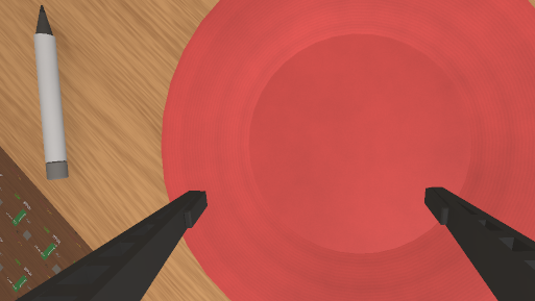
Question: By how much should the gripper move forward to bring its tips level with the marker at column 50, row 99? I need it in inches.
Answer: 4.0 in

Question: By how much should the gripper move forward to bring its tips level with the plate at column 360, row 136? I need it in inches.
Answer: 2.9 in

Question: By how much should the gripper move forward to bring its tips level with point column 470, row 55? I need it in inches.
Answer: 2.9 in

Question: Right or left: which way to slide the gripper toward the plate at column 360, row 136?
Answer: Right

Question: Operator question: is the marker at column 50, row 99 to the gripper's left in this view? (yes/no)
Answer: Yes

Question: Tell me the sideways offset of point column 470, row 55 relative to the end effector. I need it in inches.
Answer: Right by 3.6 in

